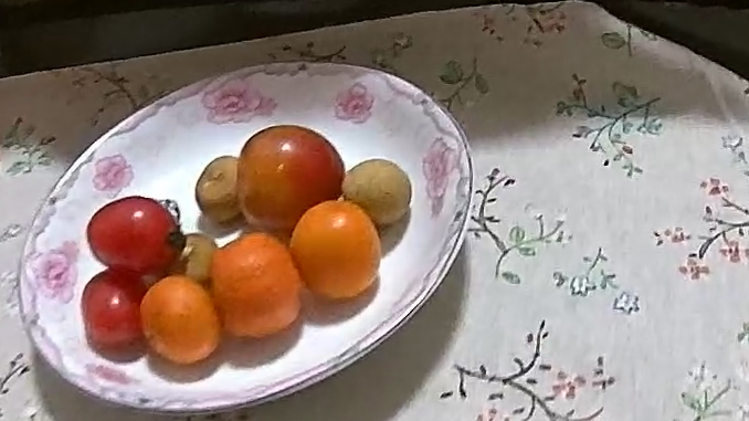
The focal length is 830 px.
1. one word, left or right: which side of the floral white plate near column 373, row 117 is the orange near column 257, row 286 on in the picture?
left
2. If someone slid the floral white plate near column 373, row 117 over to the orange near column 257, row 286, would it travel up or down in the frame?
down
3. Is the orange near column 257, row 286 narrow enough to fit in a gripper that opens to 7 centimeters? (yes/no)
yes
